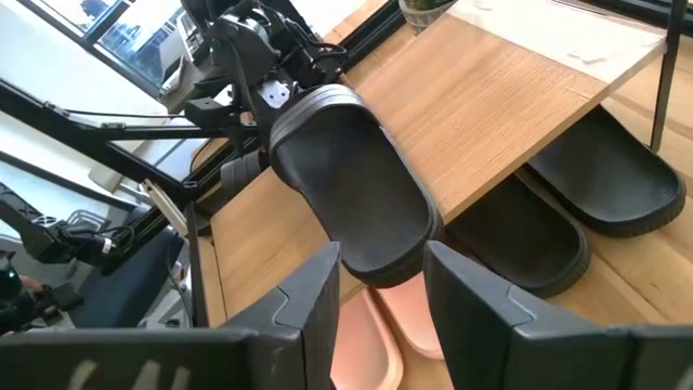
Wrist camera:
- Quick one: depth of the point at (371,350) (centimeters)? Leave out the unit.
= 36.8
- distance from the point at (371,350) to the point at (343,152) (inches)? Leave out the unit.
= 8.4
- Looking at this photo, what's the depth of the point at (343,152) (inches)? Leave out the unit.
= 11.7
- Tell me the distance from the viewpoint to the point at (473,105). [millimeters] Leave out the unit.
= 294
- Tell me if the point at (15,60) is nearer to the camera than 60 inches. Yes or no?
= No.
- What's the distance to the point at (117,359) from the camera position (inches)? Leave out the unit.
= 1.4
